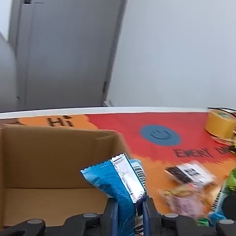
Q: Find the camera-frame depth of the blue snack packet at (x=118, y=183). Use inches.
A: Roughly 5.5 inches from the viewpoint.
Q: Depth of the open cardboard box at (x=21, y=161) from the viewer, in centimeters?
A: About 31.7 centimeters.
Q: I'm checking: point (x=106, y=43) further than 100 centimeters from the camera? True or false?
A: true
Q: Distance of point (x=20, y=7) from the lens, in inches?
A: 64.6 inches from the camera.
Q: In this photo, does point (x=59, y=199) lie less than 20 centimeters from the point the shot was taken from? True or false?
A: false
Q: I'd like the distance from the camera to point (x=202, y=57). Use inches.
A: 48.4 inches, roughly.
